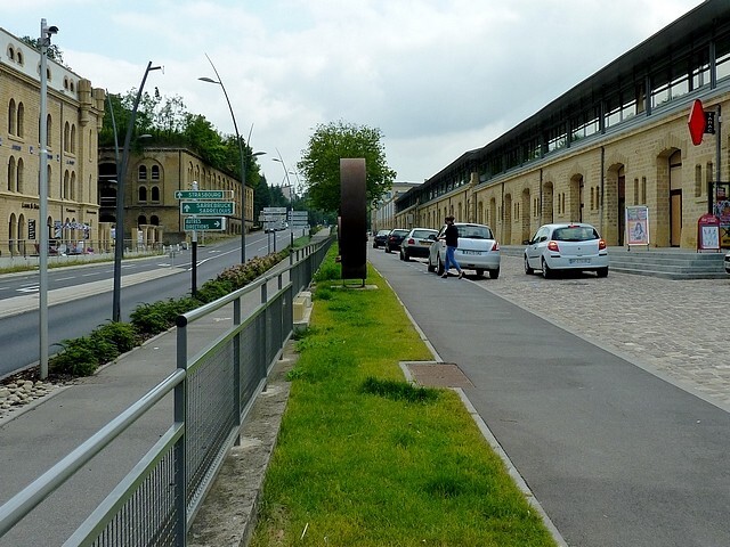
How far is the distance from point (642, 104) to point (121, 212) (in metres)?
27.8

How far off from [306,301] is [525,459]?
28.0 feet

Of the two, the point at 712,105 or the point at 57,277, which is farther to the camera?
the point at 57,277

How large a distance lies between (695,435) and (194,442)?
422cm

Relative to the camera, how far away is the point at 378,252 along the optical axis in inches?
2248

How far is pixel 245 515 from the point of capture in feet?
13.1

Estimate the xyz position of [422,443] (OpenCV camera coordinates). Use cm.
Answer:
(41, 120, 569)

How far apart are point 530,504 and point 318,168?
63937 mm

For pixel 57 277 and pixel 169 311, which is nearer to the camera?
pixel 169 311

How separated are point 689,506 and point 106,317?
1501 cm

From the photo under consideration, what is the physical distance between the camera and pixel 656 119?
32.3 metres

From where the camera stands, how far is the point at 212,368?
4.43m

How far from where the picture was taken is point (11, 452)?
6320mm

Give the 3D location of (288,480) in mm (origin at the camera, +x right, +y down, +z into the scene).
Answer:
(-460, 1237, 4816)

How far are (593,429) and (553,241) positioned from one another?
1870 centimetres

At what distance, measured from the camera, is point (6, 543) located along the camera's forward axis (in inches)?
133

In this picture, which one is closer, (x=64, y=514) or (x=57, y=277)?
(x=64, y=514)

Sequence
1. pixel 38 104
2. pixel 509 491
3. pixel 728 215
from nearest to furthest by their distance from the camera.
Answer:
1. pixel 509 491
2. pixel 728 215
3. pixel 38 104

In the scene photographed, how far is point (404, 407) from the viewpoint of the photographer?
6895 mm

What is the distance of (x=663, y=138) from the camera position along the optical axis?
31703mm

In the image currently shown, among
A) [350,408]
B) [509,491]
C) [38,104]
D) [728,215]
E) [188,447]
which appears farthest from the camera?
[38,104]

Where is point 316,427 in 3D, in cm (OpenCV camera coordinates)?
(-37, 117, 609)

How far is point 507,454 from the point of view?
19.0 ft
